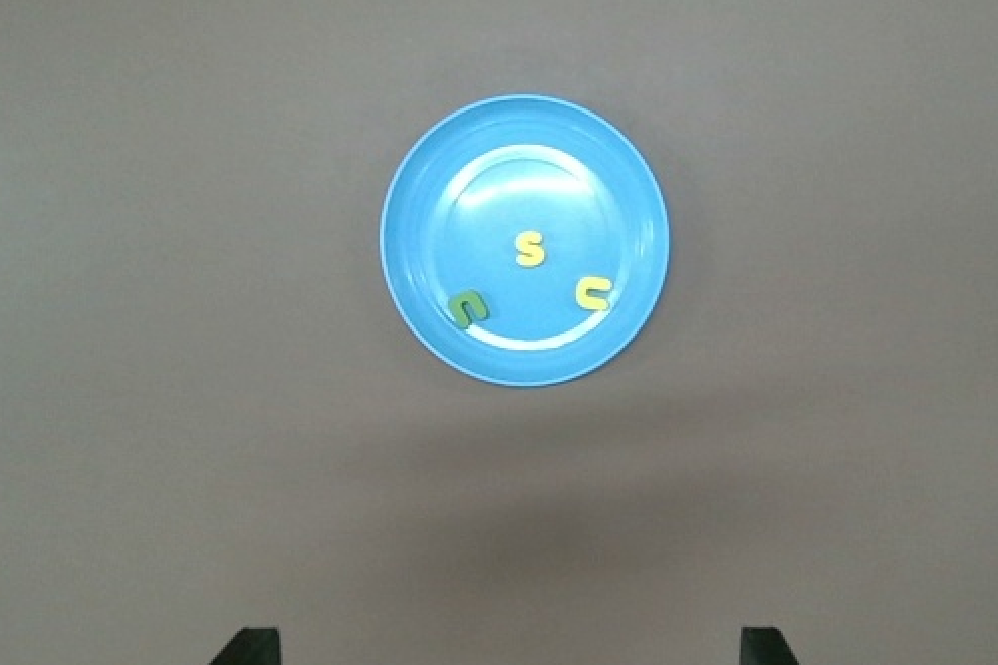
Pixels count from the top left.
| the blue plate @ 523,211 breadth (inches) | 7.7 |
